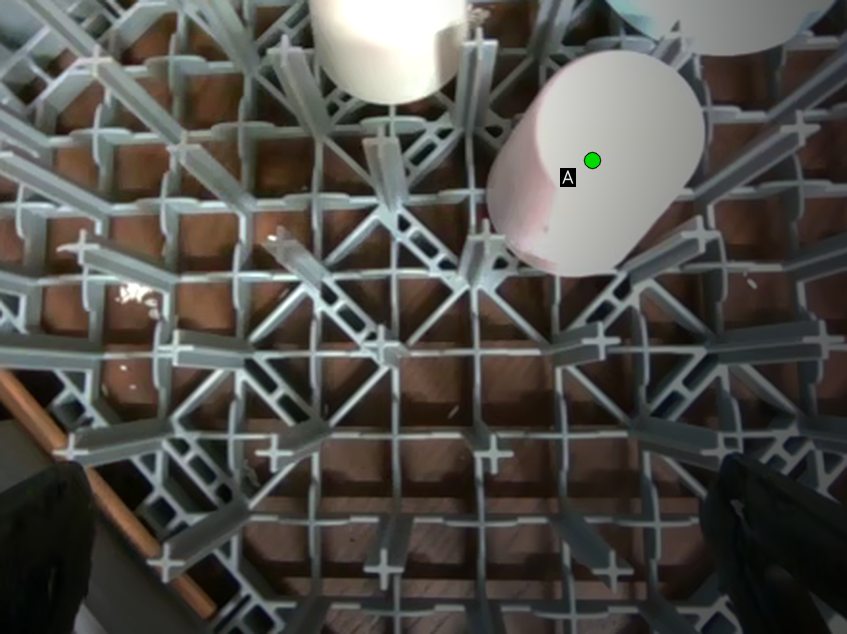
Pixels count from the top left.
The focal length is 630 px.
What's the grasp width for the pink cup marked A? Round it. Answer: 6 centimeters.
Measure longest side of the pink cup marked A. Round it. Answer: 9 centimeters.
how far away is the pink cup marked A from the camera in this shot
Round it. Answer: 21 centimeters.
